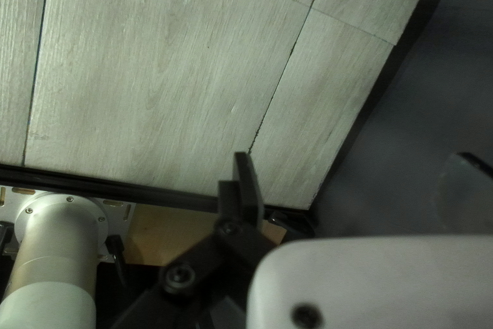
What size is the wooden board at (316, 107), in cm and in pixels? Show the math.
Actual size ≈ 29.4 cm
Opposite edges: (273, 204), (352, 26)
Size in the image = √((352 − 273)² + (204 − 26)²) = 195 px
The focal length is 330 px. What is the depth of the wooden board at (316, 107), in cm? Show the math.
Distance from the camera = focal length × actual size ÷ size in the image = 330 × 29.4 ÷ 195 = 49.8 cm
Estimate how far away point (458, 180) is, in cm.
13.6
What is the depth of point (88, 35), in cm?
37.3
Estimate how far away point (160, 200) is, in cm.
48.3
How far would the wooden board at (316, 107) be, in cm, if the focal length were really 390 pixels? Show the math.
Distance from the camera = focal length × actual size ÷ size in the image = 390 × 29.4 ÷ 195 = 58.8 cm
